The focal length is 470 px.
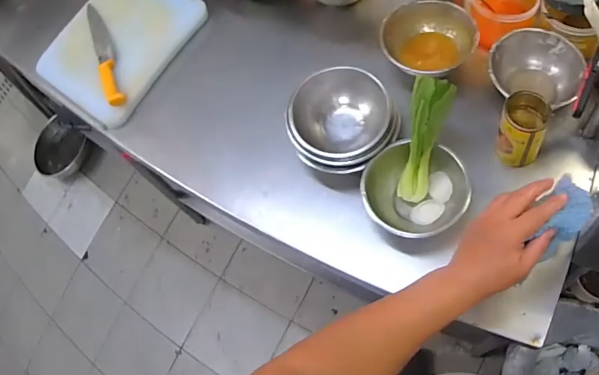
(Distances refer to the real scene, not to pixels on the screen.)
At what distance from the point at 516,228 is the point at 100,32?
998mm

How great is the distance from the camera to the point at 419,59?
79.1 centimetres

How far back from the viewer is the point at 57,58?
1052 mm

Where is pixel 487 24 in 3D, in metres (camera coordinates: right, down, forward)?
(0.337, -0.297, 0.761)

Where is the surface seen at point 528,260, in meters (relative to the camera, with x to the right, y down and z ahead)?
(0.249, 0.090, 0.474)

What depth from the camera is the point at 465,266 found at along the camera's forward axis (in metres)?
0.467

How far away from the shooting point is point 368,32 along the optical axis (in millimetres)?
877

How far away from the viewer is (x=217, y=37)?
3.195 feet

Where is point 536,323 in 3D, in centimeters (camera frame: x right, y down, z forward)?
(32.3, 21.1, 59.2)

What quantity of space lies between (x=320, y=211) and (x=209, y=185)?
8.58 inches

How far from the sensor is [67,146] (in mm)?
2148

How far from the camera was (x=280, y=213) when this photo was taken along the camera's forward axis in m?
0.761

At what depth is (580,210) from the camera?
457mm

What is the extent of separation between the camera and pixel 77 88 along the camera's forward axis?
0.969 meters
